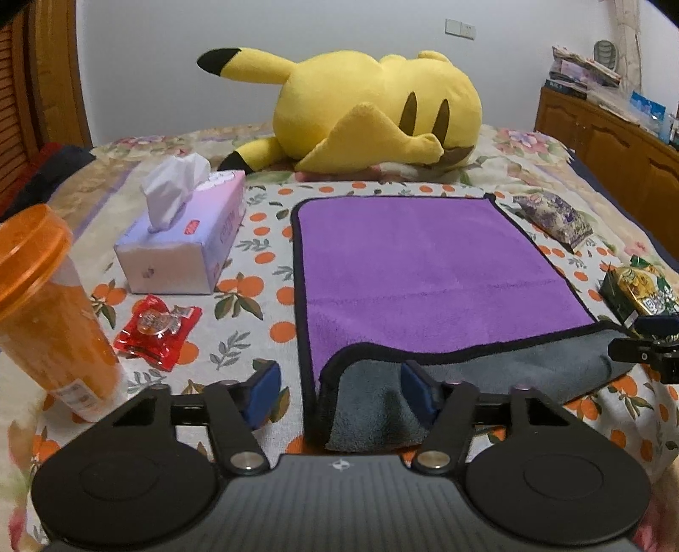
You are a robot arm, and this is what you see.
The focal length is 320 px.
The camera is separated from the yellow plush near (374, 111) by 384 millimeters.
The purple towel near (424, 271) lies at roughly 293 millimeters from the camera.
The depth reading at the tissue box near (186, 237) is 230 millimeters.
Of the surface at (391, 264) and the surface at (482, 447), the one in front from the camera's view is the surface at (482, 447).
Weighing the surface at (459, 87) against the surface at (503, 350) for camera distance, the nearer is the surface at (503, 350).
